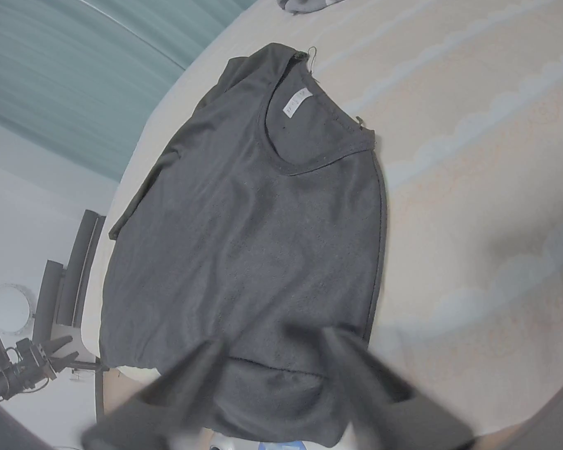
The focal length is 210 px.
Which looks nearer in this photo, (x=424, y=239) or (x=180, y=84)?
(x=424, y=239)

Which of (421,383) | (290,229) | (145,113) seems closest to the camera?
(421,383)

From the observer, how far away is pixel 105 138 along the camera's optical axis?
1.592m

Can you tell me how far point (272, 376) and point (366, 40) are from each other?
29.2 cm

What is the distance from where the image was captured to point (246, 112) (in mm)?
240

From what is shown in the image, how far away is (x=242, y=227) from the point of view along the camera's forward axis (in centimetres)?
17.3

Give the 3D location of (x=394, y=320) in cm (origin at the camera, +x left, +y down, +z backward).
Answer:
(-5.5, 4.6, -9.1)

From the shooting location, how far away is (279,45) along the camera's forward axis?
24.0 centimetres

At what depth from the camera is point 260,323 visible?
0.129 metres

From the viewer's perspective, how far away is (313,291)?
11.6cm

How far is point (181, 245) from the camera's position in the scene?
23.2cm

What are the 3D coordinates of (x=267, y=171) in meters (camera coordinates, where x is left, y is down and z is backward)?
(0.012, -0.045, -0.178)

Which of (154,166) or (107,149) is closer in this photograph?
(154,166)

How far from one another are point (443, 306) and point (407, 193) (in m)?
0.060

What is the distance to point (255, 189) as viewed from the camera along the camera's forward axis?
179mm

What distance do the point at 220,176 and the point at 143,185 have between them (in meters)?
0.309

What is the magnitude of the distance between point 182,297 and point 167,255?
0.251 feet

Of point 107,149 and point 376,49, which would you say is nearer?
point 376,49

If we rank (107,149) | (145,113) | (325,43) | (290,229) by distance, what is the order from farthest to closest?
1. (107,149)
2. (145,113)
3. (325,43)
4. (290,229)

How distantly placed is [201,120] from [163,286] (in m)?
0.267

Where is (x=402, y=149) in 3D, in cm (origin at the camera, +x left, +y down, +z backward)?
(-7.3, -4.5, -11.5)

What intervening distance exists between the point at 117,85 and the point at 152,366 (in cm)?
198.7

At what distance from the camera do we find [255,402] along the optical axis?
0.109m
